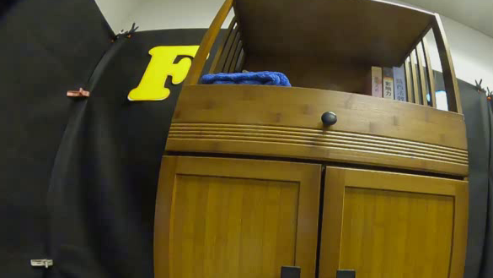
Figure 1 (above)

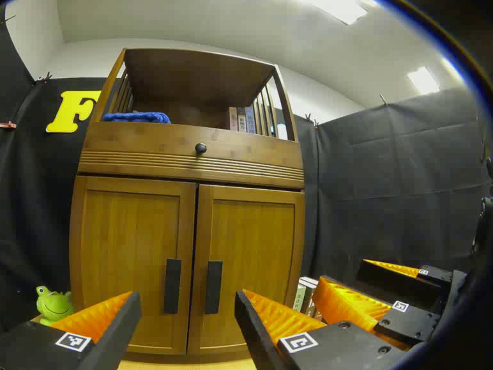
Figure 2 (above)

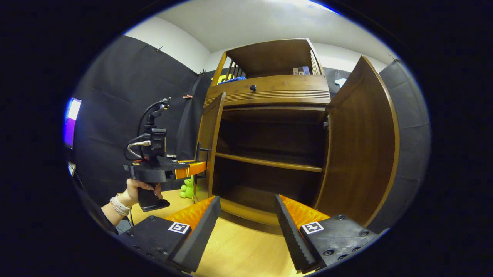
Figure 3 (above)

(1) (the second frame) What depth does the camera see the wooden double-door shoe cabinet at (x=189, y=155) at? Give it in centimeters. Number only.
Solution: 45.5
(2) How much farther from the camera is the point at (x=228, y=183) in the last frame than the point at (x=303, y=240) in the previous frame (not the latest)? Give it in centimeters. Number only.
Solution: 25.0
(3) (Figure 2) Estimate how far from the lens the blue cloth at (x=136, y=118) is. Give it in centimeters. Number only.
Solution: 48.8
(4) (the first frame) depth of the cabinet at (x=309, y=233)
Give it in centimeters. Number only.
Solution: 39.7
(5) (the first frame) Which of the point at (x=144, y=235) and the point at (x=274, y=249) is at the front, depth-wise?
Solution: point at (x=274, y=249)
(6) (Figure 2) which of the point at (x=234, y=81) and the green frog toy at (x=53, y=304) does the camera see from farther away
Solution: point at (x=234, y=81)
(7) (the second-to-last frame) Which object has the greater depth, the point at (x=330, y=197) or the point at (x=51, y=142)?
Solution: point at (x=330, y=197)
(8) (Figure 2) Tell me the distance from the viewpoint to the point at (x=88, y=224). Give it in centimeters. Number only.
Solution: 33.3
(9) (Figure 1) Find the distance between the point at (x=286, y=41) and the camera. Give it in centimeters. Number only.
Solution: 93.4
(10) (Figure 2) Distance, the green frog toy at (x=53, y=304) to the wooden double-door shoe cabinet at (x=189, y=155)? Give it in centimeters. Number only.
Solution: 62.8
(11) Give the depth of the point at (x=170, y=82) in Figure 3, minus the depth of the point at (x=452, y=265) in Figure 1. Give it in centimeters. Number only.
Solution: 55.5
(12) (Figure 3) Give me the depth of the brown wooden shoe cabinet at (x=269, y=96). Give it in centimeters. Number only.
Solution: 41.8
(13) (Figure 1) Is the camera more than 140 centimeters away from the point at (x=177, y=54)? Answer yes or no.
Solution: No
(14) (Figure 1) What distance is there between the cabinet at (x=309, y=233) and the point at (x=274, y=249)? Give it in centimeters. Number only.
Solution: 6.5
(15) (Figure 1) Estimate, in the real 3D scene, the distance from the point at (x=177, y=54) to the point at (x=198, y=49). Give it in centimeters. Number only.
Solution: 56.6
